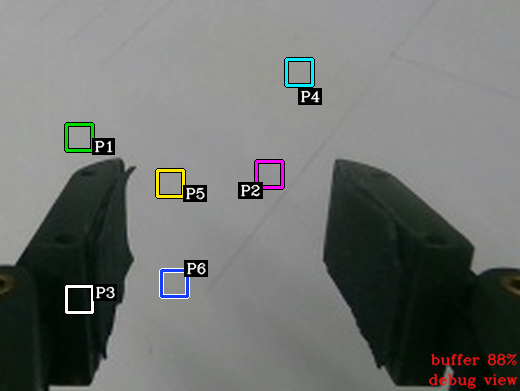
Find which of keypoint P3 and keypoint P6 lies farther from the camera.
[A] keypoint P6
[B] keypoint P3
A
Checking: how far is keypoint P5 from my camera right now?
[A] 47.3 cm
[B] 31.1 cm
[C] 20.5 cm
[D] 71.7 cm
C
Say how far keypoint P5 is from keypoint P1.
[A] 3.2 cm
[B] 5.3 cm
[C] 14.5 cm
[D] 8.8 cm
B
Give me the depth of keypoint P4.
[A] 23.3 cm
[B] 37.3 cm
A
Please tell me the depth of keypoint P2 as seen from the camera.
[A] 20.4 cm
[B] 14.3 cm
A
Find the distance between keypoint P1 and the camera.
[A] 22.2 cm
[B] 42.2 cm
A
